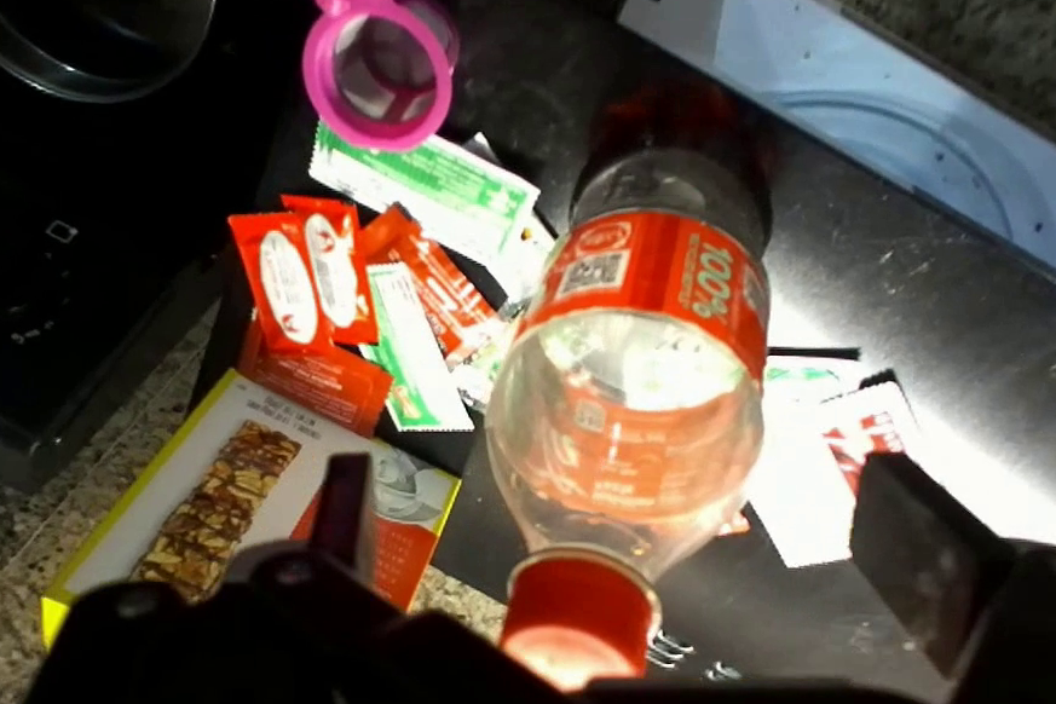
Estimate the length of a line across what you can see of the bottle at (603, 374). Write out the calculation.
Actual span: about 6.5 cm
Edges: (515, 338), (761, 440)
Apparent span = sqrt((761 - 515)^2 + (440 - 338)^2) = 266 px
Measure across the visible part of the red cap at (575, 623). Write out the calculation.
Actual span: about 2.7 cm
Edges: (508, 609), (647, 638)
Apparent span = sqrt((647 - 508)^2 + (638 - 609)^2) = 142 px
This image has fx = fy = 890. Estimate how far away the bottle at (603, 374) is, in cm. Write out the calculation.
Depth = focal length * actual span / apparent span = 890 * 6.5 / 266 = 21.7 cm
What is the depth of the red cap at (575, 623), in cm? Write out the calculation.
Depth = focal length * actual span / apparent span = 890 * 2.7 / 142 = 16.9 cm
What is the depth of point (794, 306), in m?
0.355
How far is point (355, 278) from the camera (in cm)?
40.4
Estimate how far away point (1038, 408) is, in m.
0.352
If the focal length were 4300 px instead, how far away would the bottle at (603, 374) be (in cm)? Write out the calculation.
Depth = focal length * actual span / apparent span = 4300 * 6.5 / 266 = 105.1 cm
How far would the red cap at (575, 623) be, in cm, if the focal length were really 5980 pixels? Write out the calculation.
Depth = focal length * actual span / apparent span = 5980 * 2.7 / 142 = 113.7 cm
